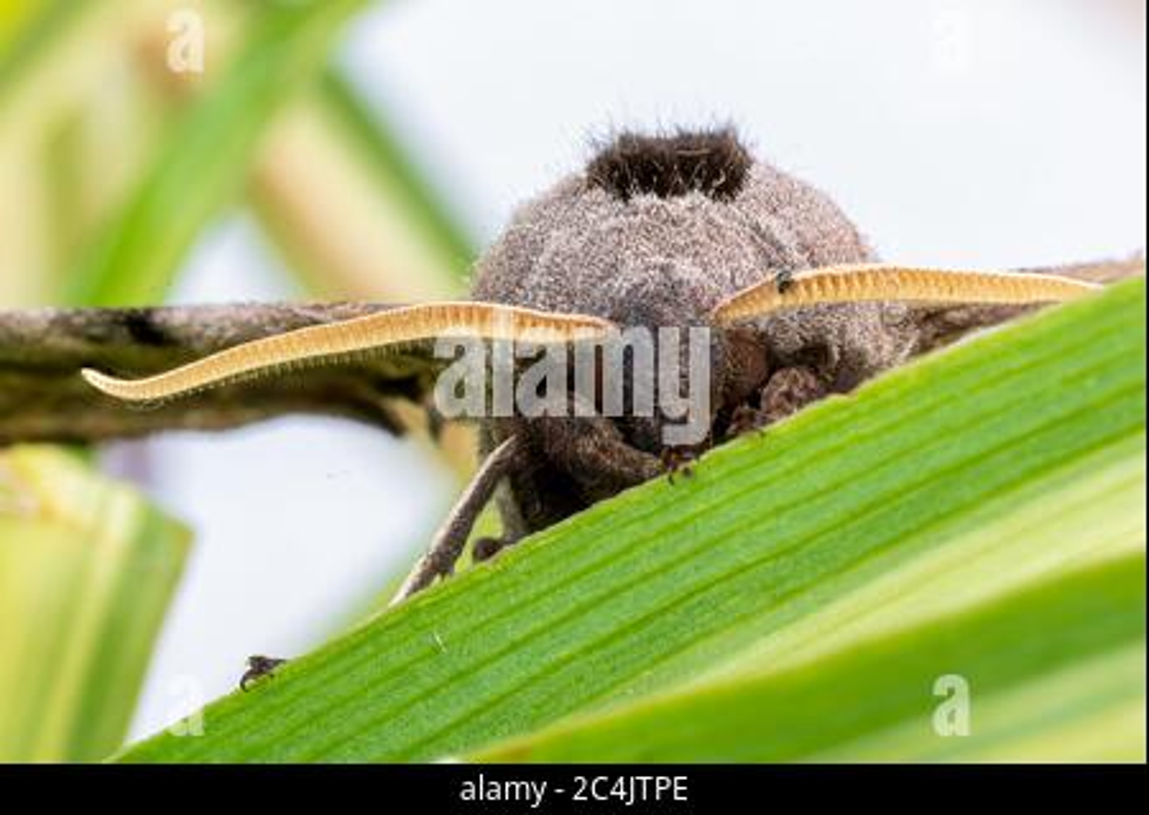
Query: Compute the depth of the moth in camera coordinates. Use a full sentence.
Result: The range from the camera to the moth is 7.5 centimetres.
